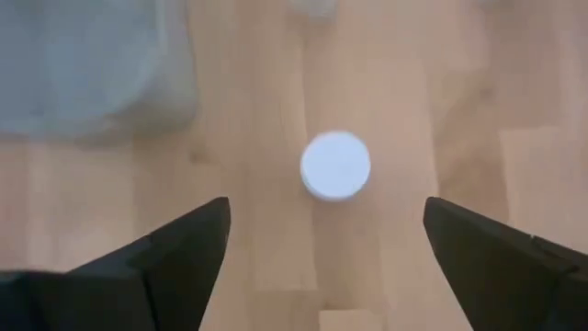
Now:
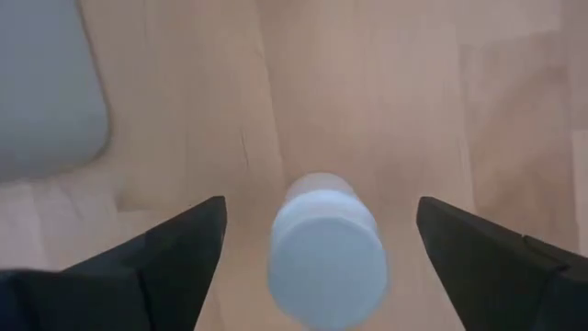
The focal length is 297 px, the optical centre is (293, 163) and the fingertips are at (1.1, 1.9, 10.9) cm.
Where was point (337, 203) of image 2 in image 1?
[347, 142]
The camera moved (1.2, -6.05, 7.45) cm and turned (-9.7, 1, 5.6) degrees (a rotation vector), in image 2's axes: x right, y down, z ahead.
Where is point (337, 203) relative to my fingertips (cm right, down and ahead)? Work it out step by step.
Match in image 1: (347, 142)
Lens distortion: small
With the camera's turn undone = (347, 142) rotated by (9.7, -1, -5.6) degrees = (338, 85)
Shift in y = 85 − 203 = -118 px
Pixels from centre = 85 − 163 = -78 px
Depth = (focal length × move down − pixels from centre × move ahead) ÷ shift = (297 × (-6.05) − (-78) × 7.45) ÷ (-118) = (-1796.85 − (-581.1)) ÷ (-118) = -1215.75 ÷ (-118) = 10.3 cm
Right of the camera = (x − centre x) × depth ÷ focal length = (337 − 293) × 10.3 ÷ 297 = 1.5 cm
Down from the camera = (y − centre y) × depth ÷ focal length = (203 − 163) × 10.3 ÷ 297 = 1.4 cm
Offset = (right, down, depth) − fingertips = (1.5, 1.4, 10.3) − (1.1, 1.9, 10.9) = (0.4, -0.5, -0.6) cm
Between the fingers? yes
